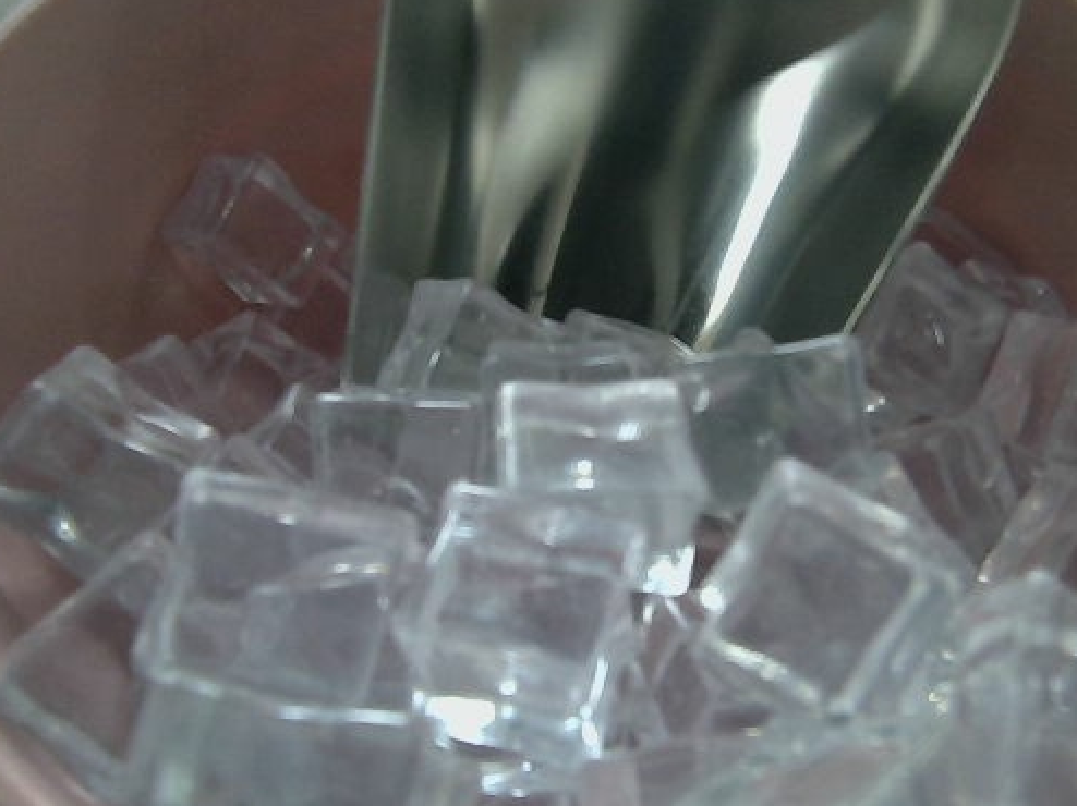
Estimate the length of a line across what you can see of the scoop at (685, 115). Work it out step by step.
Real size ≈ 9.6 cm
Edge pixels: (373, 115), (971, 115)
Size in the image = 971 − 373 = 598 px
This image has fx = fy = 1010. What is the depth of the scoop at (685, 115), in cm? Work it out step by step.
Depth = focal length × real size ÷ size in the image = 1010 × 9.6 ÷ 598 = 16.2 cm
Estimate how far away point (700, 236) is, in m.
0.174
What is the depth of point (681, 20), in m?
0.157
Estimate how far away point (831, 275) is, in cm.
17.2
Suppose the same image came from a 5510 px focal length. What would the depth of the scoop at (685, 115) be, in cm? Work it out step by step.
Depth = focal length × real size ÷ size in the image = 5510 × 9.6 ÷ 598 = 88.5 cm
